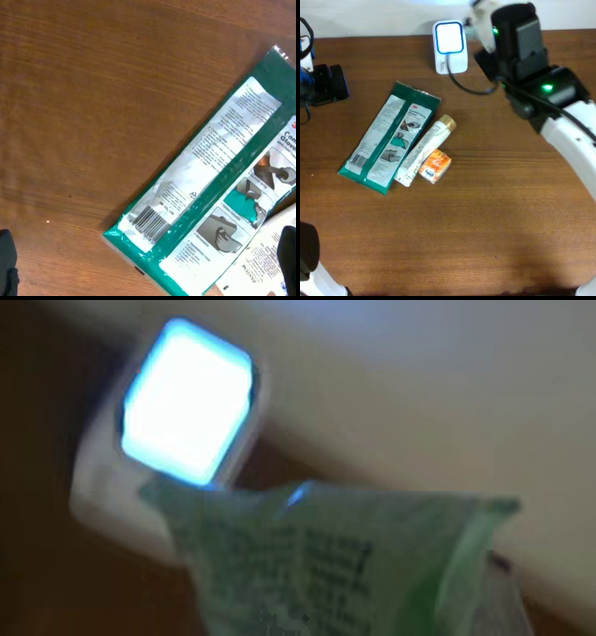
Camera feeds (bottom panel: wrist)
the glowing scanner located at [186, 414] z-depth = 402 mm
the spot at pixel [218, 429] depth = 404 mm
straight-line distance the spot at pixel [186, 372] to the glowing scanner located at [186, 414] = 30 mm
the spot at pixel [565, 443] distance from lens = 414 mm
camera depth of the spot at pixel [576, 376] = 366 mm
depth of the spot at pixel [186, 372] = 410 mm
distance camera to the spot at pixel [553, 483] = 449 mm
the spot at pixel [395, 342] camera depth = 412 mm
